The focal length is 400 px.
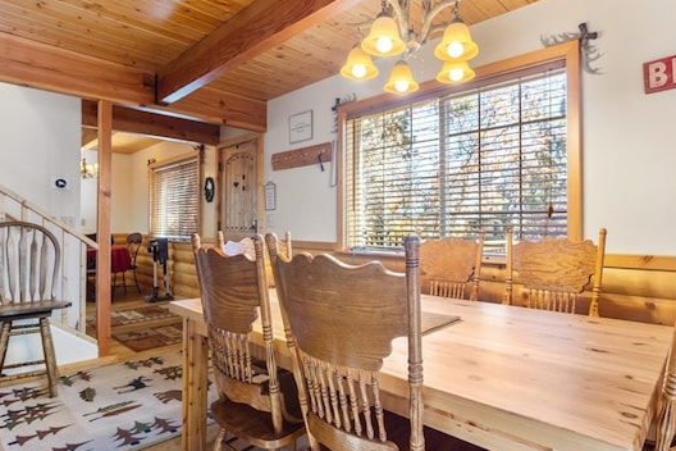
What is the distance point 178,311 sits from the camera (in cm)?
187

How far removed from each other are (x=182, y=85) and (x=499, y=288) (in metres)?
2.71

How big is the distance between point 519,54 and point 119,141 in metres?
6.68

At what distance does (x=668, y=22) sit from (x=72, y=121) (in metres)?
4.49

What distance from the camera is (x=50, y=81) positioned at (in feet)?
10.0

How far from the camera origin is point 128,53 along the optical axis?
10.2 ft

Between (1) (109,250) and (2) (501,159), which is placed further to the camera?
(1) (109,250)

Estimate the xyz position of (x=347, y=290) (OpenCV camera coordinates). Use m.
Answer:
(0.02, 0.15, 0.90)

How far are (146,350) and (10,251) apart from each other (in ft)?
4.29

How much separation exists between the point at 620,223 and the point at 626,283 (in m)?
0.31

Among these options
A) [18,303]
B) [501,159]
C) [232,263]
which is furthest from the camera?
[18,303]

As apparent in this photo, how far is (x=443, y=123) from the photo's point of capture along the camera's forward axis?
277 cm

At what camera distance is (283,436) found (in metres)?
1.31

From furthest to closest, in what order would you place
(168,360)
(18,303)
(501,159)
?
(168,360)
(18,303)
(501,159)

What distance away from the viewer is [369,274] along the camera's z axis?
869mm

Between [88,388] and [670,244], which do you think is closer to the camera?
[670,244]

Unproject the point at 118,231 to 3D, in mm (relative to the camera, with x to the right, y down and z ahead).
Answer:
(-4225, 108, 7943)

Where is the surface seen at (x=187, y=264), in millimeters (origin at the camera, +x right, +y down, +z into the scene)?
(-2085, 543, 5678)

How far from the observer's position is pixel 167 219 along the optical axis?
6.67 m

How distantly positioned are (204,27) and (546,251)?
253 centimetres

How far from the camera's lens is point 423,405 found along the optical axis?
91 cm

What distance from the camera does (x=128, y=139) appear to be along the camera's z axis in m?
6.80

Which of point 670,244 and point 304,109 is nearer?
point 670,244
